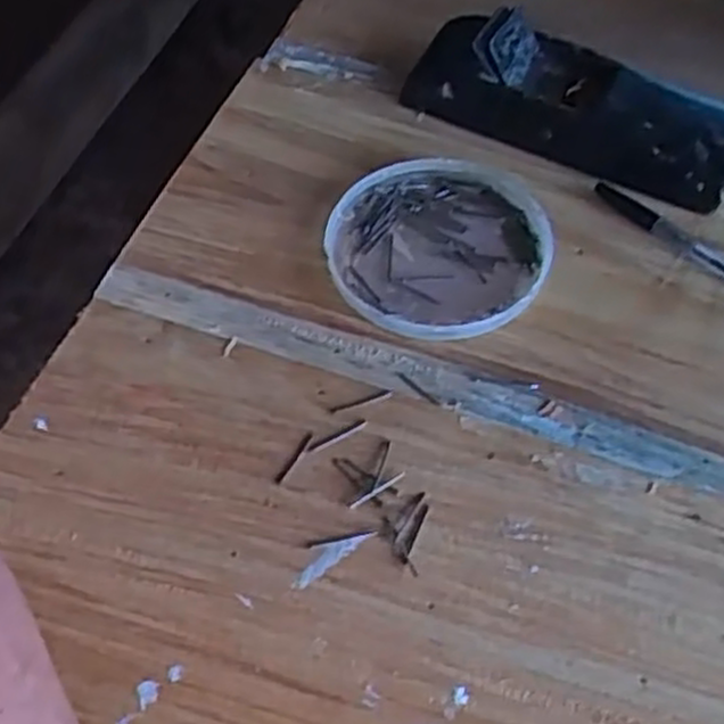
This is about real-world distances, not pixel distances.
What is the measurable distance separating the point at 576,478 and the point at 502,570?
60 mm

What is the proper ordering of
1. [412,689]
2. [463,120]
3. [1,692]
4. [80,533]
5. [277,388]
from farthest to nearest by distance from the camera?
[463,120]
[277,388]
[80,533]
[412,689]
[1,692]

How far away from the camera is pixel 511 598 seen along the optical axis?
1.303 ft

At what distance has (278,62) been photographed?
1.976 feet

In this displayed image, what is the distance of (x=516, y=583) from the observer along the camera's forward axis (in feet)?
1.314

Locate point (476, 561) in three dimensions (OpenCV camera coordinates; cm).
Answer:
(5.1, 8.9, 40.8)

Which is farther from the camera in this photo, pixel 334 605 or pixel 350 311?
pixel 350 311

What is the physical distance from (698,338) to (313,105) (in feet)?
0.926

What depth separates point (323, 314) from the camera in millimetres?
486

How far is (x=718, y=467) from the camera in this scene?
433mm

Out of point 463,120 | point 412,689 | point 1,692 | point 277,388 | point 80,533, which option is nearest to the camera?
point 1,692

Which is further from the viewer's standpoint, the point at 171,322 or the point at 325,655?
the point at 171,322

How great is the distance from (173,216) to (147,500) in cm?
18.1

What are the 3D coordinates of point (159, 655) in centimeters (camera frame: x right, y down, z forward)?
(-8.6, 12.4, 38.8)

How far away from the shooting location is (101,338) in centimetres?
48.2

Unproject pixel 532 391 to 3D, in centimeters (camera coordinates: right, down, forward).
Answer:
(8.6, 1.5, 45.8)

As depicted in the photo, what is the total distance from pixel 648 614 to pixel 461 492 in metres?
0.096

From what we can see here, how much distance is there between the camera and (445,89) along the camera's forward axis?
548 millimetres

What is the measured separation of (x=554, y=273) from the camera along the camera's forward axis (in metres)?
0.497

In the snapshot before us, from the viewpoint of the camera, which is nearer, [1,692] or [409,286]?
[1,692]

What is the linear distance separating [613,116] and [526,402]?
18.4 centimetres

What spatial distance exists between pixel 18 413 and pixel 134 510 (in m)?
0.085

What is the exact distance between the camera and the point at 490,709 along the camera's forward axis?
374 millimetres
